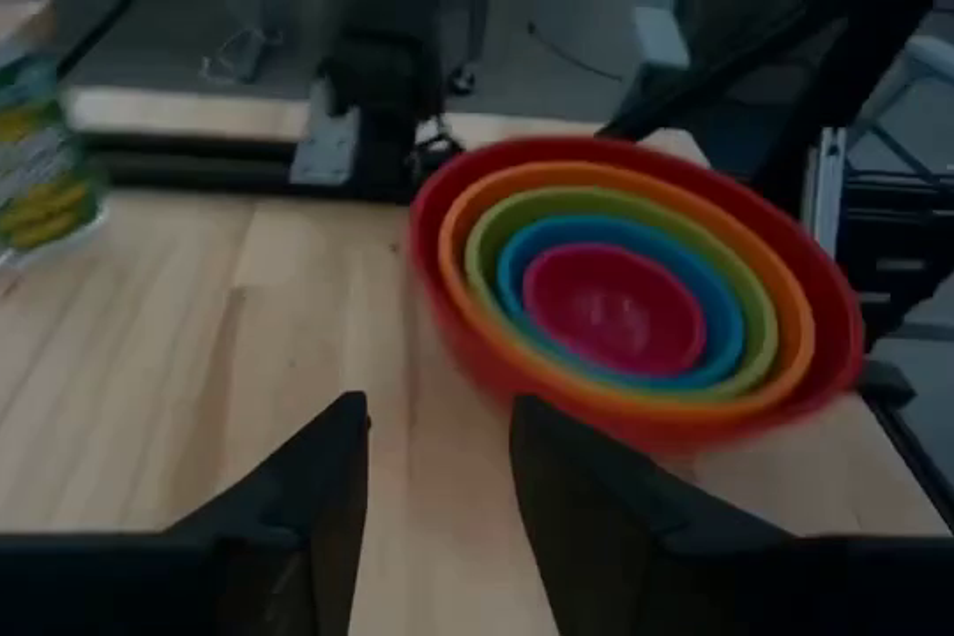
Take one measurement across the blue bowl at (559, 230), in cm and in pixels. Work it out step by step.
True span ~ 14.9 cm
Edge pixels: (496, 266), (743, 336)
Span in pixels = sqrt((743 - 496)**2 + (336 - 266)**2) = 257 px
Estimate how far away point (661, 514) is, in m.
0.062
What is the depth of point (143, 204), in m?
0.518
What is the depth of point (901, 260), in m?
0.575
